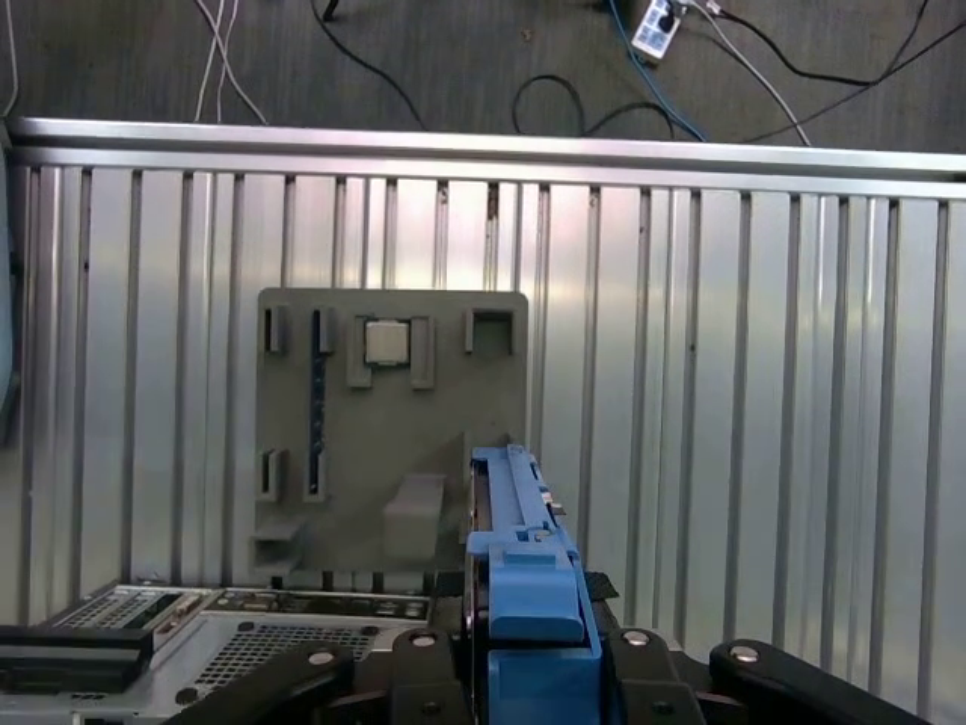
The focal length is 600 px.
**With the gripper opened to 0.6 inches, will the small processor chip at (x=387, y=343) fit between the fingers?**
no

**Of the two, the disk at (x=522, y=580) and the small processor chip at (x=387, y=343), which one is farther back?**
the small processor chip

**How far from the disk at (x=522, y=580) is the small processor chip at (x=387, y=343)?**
34.3 centimetres

